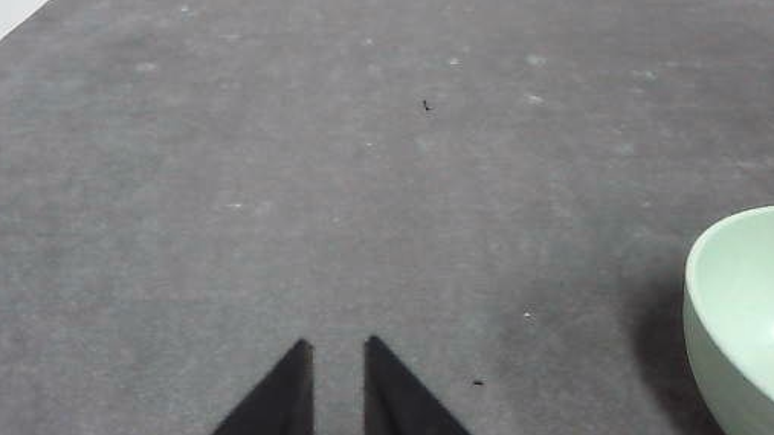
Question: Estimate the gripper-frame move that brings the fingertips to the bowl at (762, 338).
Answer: right 16.1 cm; down 7.4 cm; forward 12.5 cm

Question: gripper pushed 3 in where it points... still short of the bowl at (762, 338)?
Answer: yes

